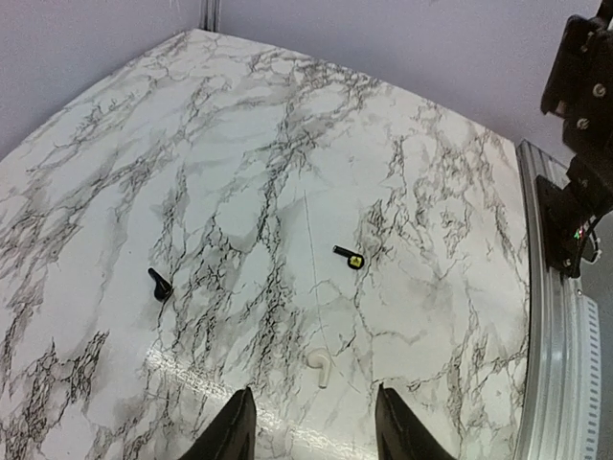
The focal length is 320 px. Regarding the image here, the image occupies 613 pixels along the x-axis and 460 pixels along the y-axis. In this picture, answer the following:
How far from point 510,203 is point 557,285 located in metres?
0.135

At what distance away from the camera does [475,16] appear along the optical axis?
0.421 metres

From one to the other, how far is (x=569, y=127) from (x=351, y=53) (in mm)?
547

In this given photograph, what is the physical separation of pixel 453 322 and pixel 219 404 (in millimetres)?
223

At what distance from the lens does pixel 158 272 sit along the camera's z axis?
266 millimetres

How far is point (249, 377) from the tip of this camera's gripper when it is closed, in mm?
158

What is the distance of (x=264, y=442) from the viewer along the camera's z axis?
0.673 feet

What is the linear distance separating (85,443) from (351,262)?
28.2cm

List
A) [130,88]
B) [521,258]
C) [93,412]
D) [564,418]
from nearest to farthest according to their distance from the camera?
[93,412], [564,418], [521,258], [130,88]

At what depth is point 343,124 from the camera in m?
0.431

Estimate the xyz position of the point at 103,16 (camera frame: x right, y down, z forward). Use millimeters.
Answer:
(-336, -354, 363)

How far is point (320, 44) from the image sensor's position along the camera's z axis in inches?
22.87

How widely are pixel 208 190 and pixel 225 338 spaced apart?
0.522 ft

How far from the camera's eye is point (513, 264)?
342mm

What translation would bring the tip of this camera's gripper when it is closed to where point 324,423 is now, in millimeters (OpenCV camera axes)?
(8, 90, 127)

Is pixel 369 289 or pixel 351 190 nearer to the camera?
pixel 369 289

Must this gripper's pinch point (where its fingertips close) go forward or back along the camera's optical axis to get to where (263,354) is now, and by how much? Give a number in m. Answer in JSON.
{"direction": "forward", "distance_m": 0.152}

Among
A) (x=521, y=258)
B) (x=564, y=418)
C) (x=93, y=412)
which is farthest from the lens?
(x=521, y=258)

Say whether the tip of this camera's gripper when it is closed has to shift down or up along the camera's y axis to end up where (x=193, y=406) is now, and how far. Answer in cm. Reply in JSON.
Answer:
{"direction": "down", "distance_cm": 7.5}

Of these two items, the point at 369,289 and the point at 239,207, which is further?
the point at 239,207

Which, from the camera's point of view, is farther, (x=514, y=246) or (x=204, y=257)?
(x=514, y=246)

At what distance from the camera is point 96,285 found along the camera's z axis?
0.807 ft

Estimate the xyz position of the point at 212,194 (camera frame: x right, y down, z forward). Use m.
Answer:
(-0.105, -0.044, 0.325)

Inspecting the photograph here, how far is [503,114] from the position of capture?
0.528 meters

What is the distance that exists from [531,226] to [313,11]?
0.546 meters

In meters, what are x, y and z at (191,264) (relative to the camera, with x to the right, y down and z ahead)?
(-0.109, 0.025, 0.277)

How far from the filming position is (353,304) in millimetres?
282
